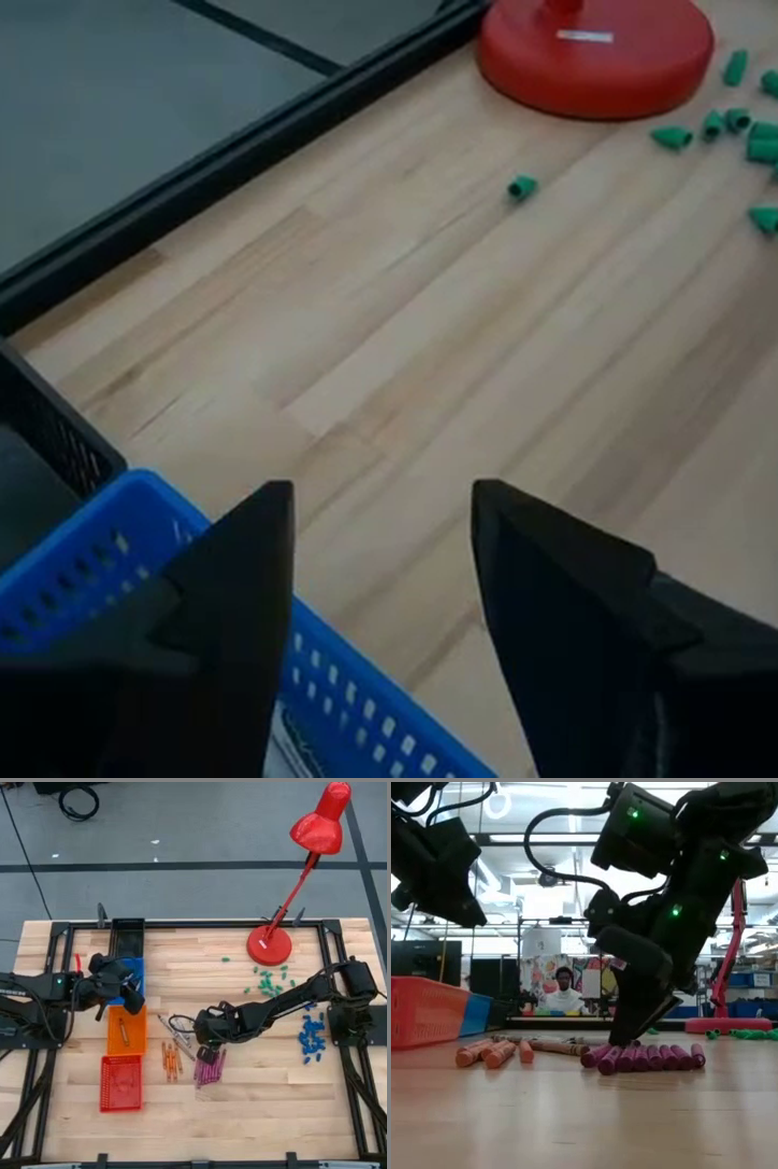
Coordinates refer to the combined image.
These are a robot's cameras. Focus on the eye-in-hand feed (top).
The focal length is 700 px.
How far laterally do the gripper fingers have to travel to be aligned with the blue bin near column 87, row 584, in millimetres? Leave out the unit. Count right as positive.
-91
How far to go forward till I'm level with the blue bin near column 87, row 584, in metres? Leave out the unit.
0.099
